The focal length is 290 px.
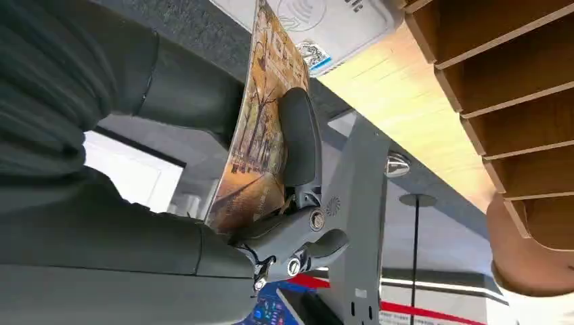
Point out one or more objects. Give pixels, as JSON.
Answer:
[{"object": "thin autumn-print card", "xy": [260, 135]}, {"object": "white card sensor", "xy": [317, 26]}]

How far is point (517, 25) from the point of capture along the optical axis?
10.7 cm

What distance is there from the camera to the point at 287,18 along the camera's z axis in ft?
0.631

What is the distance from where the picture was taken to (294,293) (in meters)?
1.112

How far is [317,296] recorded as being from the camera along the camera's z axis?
113.5 cm

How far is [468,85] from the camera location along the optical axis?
14.2 centimetres

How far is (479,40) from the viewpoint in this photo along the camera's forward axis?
0.115 metres

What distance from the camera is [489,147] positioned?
147mm

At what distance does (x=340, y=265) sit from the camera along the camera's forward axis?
1.108m
